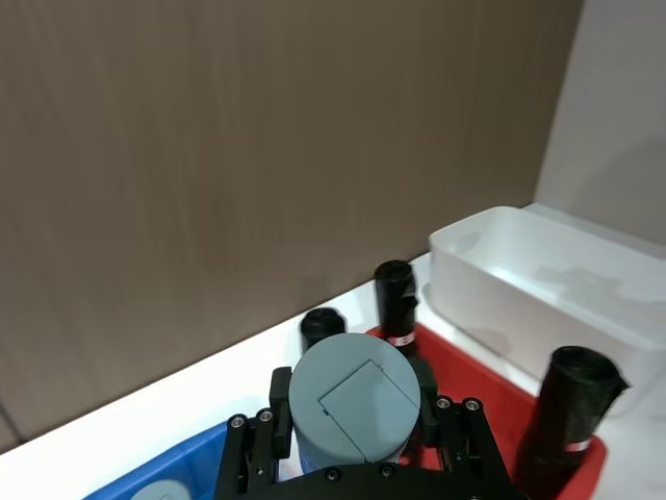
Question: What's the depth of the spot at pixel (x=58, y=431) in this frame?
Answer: Maybe 44.4 cm.

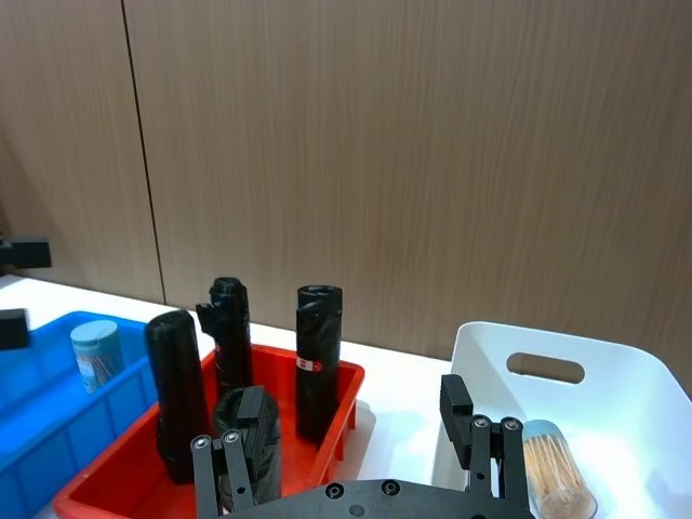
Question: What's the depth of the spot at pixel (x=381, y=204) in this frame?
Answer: Maybe 57.1 cm.

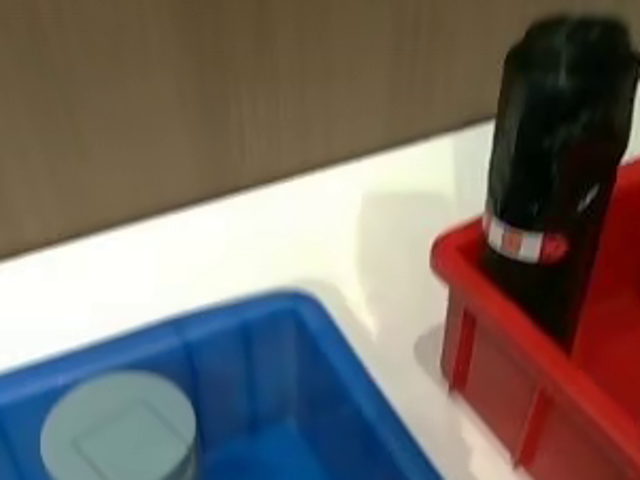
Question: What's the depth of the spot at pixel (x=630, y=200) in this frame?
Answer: Maybe 37.9 cm.

